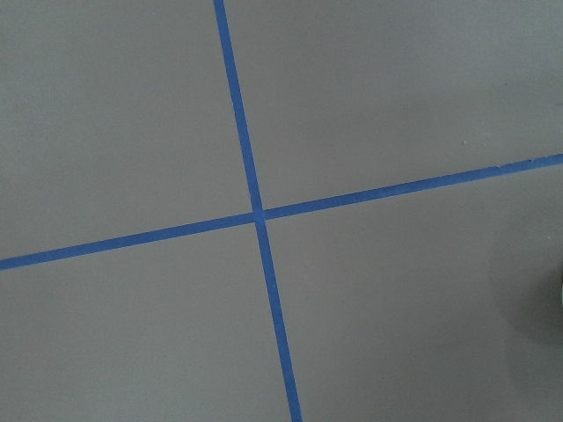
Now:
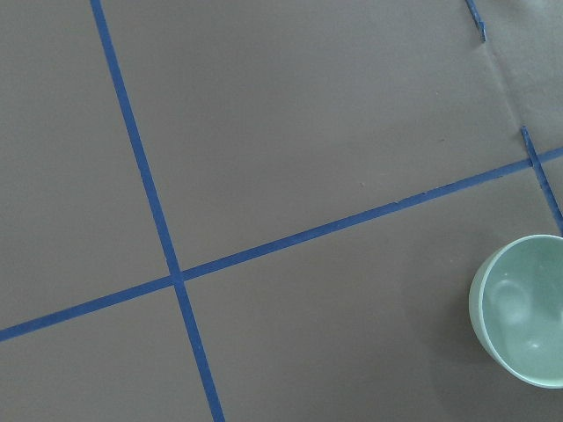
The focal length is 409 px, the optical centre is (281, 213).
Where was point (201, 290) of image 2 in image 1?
[282, 231]
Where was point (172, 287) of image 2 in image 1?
[253, 224]
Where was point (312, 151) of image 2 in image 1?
[414, 101]
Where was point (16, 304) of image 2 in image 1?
[104, 221]
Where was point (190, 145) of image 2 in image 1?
[286, 81]
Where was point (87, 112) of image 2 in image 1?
[186, 36]
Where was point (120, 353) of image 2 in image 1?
[198, 281]
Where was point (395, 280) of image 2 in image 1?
[484, 249]
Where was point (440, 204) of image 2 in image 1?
[546, 174]
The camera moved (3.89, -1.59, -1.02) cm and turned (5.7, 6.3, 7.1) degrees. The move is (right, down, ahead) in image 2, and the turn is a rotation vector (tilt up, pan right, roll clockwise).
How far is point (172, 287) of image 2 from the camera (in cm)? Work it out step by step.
Same point in image 1: (253, 224)
Lens distortion: small
With the camera's turn undone = (253, 224) rotated by (-5.7, -6.3, -7.1) degrees = (211, 272)
Shift in x = 211 − 172 = 39 px
Pixels from centre = 211 − 281 = -70 px
Depth = (focal length × move right − pixels from centre × move ahead) / shift = (409 × 3.89 − (-70) × (-1.02)) / 39 = (1591.01 − 71.4) / 39 = 1519.61 / 39 = 39.0 cm
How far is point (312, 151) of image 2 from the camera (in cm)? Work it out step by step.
Same point in image 1: (414, 101)
Lens distortion: small
With the camera's turn undone = (414, 101) rotated by (-5.7, -6.3, -7.1) degrees = (352, 134)
Shift in x = 352 − 312 = 40 px
Pixels from centre = 352 − 281 = 71 px
Depth = (focal length × move right − pixels from centre × move ahead) / shift = (409 × 3.89 − 71 × (-1.02)) / 40 = (1591.01 − (-72.42)) / 40 = 1663.43 / 40 = 41.6 cm
